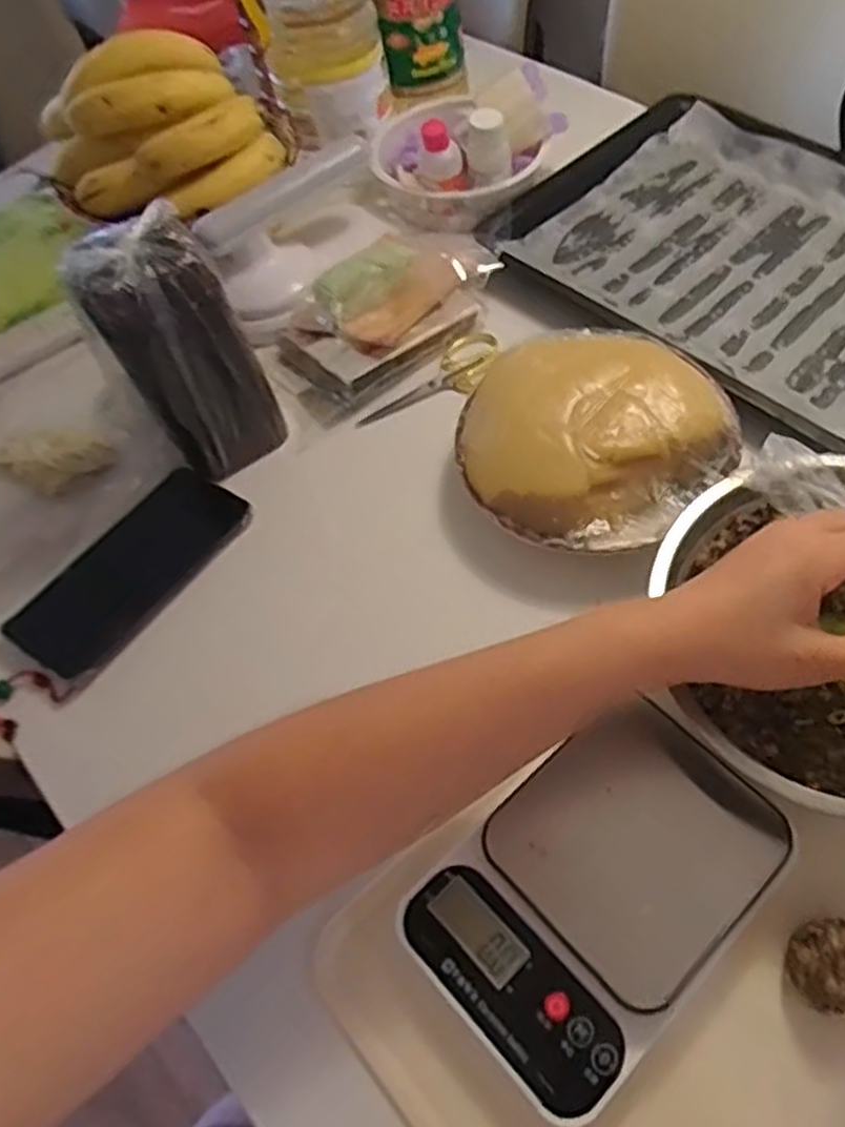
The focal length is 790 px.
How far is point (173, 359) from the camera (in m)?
0.516
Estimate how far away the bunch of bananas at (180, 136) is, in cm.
65.9
